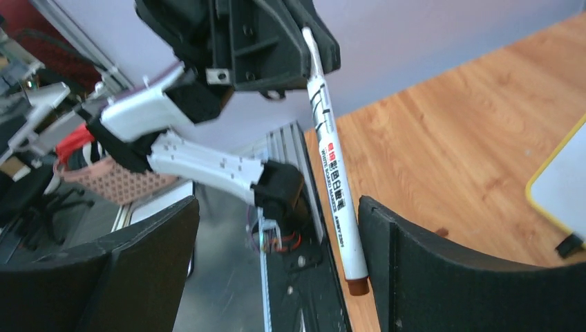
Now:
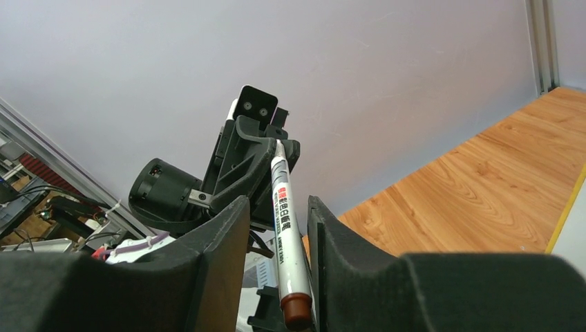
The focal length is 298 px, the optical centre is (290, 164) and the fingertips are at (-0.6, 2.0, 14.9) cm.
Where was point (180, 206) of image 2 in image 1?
[194, 19]
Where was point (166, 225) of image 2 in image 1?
[180, 44]
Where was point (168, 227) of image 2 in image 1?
[181, 47]
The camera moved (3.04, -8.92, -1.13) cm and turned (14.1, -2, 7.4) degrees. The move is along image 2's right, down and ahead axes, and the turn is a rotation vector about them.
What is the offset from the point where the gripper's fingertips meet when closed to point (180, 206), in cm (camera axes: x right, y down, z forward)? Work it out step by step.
Match in image 1: (194, 19)
Lens distortion: small
Corrected for the turn = (194, 19) rotated by (-14.1, 2, -7.4) degrees = (200, 114)
Parallax in y = 114 − 206 = -92 px
Pixels from centre = 114 − 164 = -50 px
Depth = (focal length × move down − pixels from centre × move ahead) / parallax = (298 × (-8.92) − (-50) × (-1.13)) / (-92) = (-2658.16 − 56.5) / (-92) = -2714.66 / (-92) = 29.5 cm
Right of the camera = (x − centre x) × depth / focal length = (180 − 290) × 29.5 / 298 = -10.9 cm
Down from the camera = (y − centre y) × depth / focal length = (206 − 164) × 29.5 / 298 = 4.2 cm
Offset = (right, down, depth) − fingertips = (-10.9, 4.2, 29.5) − (-0.6, 2.0, 14.9) = (-10.3, 2.2, 14.6) cm
If I closed now, would that point be between the fingertips? no
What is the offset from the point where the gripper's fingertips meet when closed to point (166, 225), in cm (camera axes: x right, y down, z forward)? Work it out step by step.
Match in image 1: (180, 44)
Lens distortion: small
Corrected for the turn = (180, 44) rotated by (-14.1, 2, -7.4) degrees = (189, 137)
Parallax in y = 137 − 225 = -88 px
Pixels from centre = 137 − 164 = -27 px
Depth = (focal length × move down − pixels from centre × move ahead) / parallax = (298 × (-8.92) − (-27) × (-1.13)) / (-88) = (-2658.16 − 30.51) / (-88) = -2688.67 / (-88) = 30.6 cm
Right of the camera = (x − centre x) × depth / focal length = (166 − 290) × 30.6 / 298 = -12.7 cm
Down from the camera = (y − centre y) × depth / focal length = (225 − 164) × 30.6 / 298 = 6.3 cm
Offset = (right, down, depth) − fingertips = (-12.7, 6.3, 30.6) − (-0.6, 2.0, 14.9) = (-12.1, 4.3, 15.7) cm
If I closed now, would that point be between the fingertips? no
